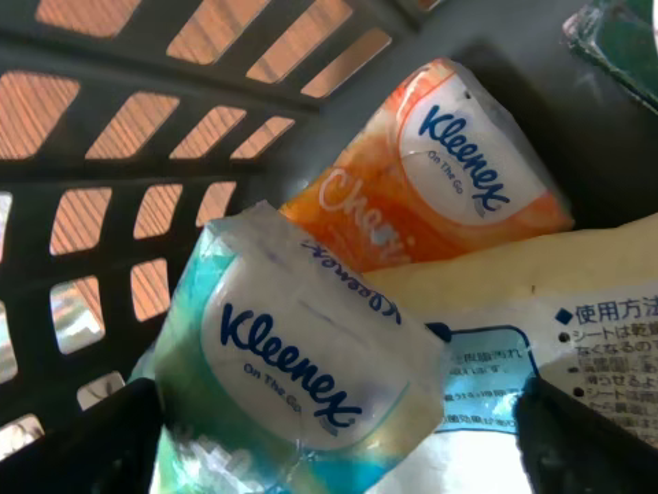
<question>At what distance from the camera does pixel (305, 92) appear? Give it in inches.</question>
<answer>4.7 in</answer>
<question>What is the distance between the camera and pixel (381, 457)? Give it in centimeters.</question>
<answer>7.8 cm</answer>
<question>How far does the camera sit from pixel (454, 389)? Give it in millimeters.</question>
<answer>101 mm</answer>
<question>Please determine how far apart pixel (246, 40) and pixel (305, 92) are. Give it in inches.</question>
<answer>1.3 in</answer>
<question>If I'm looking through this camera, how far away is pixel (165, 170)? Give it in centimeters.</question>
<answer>11.8 cm</answer>
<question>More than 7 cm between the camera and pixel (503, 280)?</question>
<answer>yep</answer>
